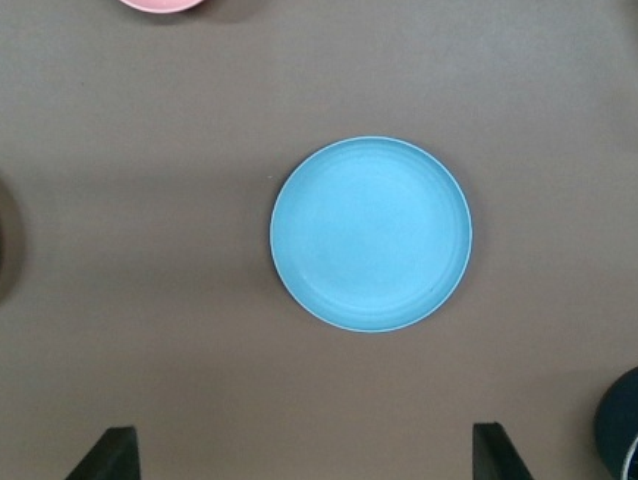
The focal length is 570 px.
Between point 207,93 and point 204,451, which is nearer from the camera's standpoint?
point 207,93

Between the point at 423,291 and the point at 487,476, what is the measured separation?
45.6cm

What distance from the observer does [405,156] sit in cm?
55.1

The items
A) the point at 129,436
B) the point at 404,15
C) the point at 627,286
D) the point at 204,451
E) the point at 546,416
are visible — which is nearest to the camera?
the point at 129,436

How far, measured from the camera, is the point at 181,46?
550 millimetres

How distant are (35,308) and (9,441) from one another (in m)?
0.170

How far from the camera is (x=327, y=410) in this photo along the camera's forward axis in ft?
2.068

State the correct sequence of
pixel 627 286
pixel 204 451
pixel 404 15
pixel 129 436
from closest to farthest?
pixel 129 436, pixel 404 15, pixel 627 286, pixel 204 451

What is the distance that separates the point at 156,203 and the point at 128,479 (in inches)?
18.47

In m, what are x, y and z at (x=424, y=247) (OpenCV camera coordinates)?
(0.108, 0.007, 0.574)

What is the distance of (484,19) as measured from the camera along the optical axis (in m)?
0.521

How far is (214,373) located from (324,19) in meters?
0.387

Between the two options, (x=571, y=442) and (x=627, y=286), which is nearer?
(x=627, y=286)

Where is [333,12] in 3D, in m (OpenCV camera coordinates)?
(0.014, -0.215, 0.531)

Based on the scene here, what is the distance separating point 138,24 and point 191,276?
0.256 m

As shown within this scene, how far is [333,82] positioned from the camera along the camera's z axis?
54.7cm

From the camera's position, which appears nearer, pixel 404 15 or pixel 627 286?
pixel 404 15

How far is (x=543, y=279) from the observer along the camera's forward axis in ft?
1.889

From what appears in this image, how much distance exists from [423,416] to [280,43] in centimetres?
41.9

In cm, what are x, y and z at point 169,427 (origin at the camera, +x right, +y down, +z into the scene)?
(-16.8, 21.1, 65.0)

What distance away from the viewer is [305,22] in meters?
0.535

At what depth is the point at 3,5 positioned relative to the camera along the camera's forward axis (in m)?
0.554

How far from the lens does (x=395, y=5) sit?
52.5 cm
